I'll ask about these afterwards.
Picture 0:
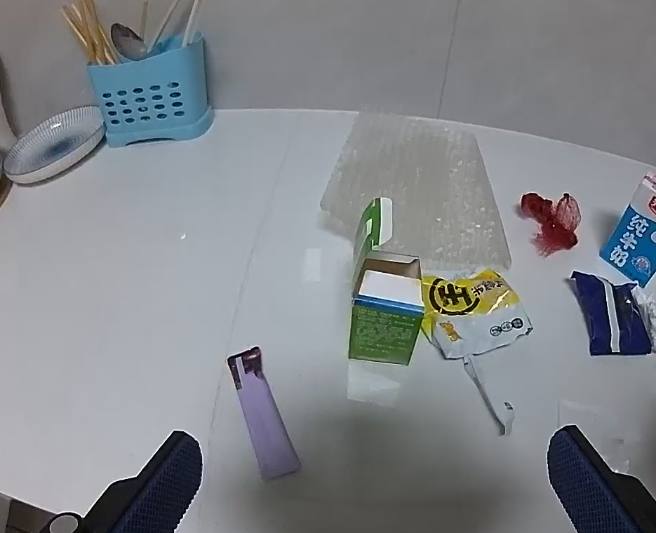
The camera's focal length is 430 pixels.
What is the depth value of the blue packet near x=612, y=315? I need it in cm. 32.9
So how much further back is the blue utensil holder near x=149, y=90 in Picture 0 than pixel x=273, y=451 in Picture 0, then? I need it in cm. 21.6
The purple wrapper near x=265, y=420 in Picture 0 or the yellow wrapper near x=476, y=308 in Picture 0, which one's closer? purple wrapper
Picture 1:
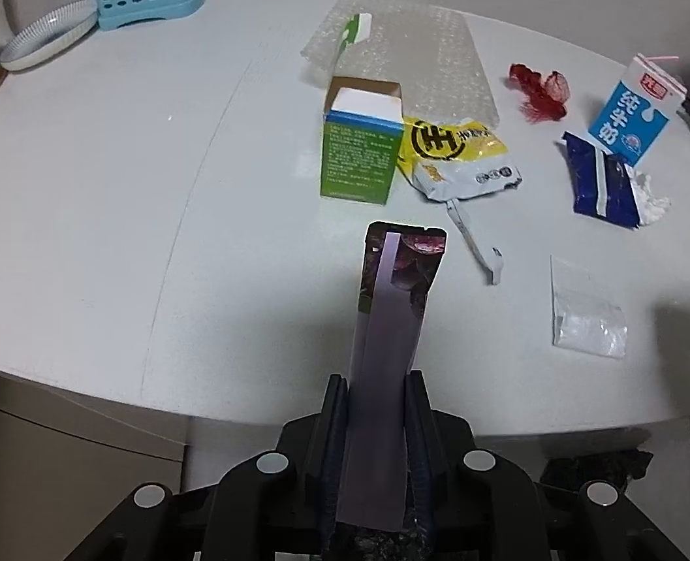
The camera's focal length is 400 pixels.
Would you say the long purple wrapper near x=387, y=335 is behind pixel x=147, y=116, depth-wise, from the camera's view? No.
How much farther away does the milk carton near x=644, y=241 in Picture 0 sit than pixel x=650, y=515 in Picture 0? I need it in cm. 30.2
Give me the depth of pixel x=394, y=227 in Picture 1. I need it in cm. 13.6
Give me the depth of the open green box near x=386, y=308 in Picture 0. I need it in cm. 27.2
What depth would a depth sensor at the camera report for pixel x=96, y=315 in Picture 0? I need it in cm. 35.8
